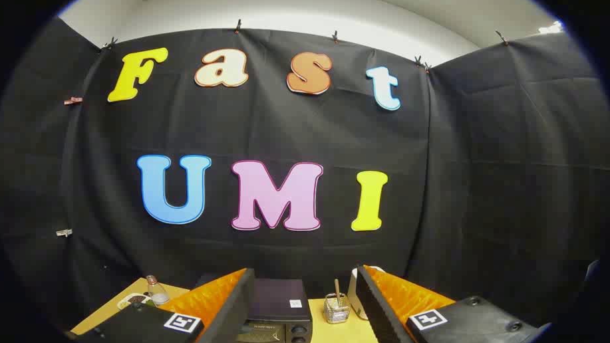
Estimate the distance between the camera and the spot at (299, 38).
(A) 1672 mm (B) 7017 mm (C) 816 mm (D) 3425 mm

C

Note to self: check how much farther the spot at (360, 62) is from the camera than the spot at (181, 72).
(A) 178 mm (B) 378 mm

A

Please report the distance between the lens and the spot at (327, 183).
(A) 845 mm (B) 406 mm

A

Where along the depth axis is the spot at (146, 99), counting from the camera?
(A) 1262 mm (B) 680 mm (C) 367 mm (D) 2340 mm

B

Report the depth value at the spot at (353, 163).
(A) 1630 mm (B) 244 mm (C) 460 mm (D) 866 mm

D

What's the camera depth reading for the spot at (372, 129)?
(A) 2530 mm (B) 1785 mm (C) 1259 mm (D) 889 mm

D

